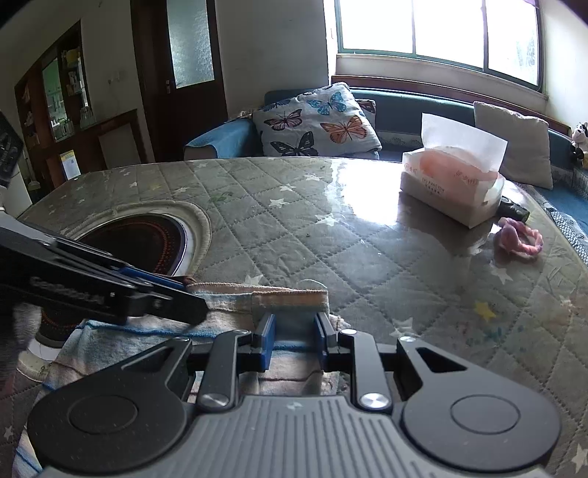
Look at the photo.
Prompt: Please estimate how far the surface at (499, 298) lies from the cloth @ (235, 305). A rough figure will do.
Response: About 0.2 m.

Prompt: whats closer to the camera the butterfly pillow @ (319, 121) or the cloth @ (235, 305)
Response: The cloth.

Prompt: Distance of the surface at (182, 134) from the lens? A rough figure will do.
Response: About 2.2 m.

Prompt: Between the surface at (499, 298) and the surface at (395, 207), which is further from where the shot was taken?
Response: The surface at (395, 207).

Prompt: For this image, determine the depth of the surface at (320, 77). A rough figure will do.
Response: About 1.6 m.

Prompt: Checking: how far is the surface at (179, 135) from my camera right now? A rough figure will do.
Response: About 2.2 m.

